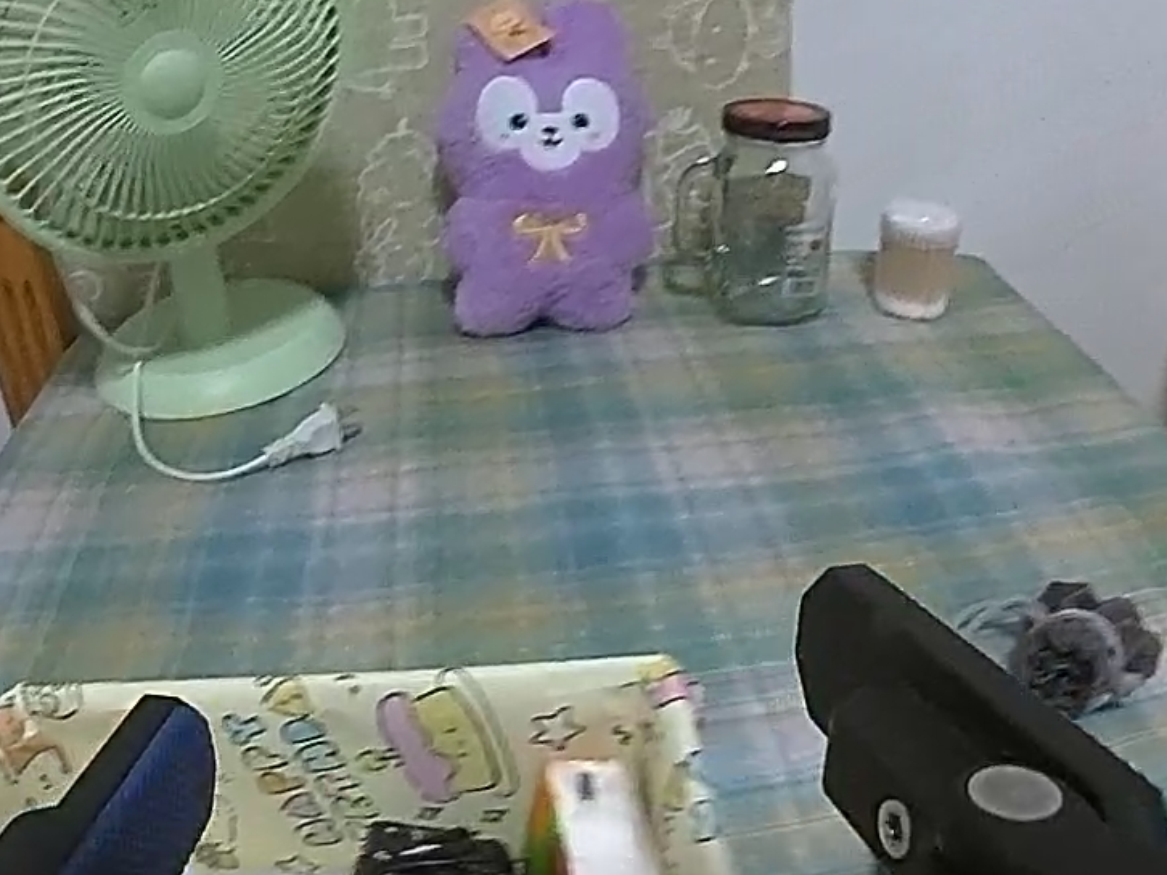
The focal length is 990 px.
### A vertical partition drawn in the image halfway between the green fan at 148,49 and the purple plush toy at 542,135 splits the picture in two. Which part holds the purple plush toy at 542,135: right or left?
right

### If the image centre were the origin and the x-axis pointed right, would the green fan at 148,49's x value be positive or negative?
negative

